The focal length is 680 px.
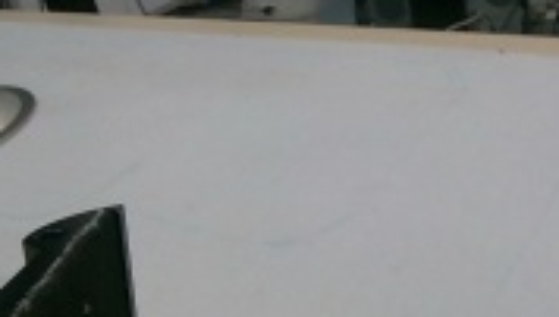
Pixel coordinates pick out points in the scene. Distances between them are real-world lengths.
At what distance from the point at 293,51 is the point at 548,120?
0.195m

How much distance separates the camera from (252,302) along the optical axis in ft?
0.783

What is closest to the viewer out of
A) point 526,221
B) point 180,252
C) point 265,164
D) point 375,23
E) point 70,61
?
point 526,221

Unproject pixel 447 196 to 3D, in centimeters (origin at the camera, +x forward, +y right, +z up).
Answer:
(27.0, 6.8, -1.5)

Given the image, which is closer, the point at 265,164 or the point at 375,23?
the point at 265,164

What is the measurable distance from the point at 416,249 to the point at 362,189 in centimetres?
5.0

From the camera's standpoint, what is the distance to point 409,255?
24.2 centimetres

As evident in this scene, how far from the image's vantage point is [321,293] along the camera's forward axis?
0.234m

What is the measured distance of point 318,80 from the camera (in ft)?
1.323

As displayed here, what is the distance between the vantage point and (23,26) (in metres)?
0.669

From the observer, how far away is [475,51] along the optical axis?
0.390 m

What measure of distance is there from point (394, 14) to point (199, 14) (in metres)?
1.443

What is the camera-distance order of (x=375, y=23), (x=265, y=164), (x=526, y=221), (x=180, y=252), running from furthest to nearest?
(x=375, y=23) → (x=265, y=164) → (x=180, y=252) → (x=526, y=221)

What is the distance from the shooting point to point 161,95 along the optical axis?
1.434 ft

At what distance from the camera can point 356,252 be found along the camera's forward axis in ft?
0.821

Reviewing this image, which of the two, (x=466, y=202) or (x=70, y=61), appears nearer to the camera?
(x=466, y=202)

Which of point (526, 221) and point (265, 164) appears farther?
point (265, 164)

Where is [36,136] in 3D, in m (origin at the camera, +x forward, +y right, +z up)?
(0.422, -0.145, 0.012)

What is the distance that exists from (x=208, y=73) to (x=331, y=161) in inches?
6.46

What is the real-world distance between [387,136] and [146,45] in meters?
0.273

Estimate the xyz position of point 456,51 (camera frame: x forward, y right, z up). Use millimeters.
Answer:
(396, 104, 62)

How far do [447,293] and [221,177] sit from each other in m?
0.138

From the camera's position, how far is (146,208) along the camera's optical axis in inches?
12.37
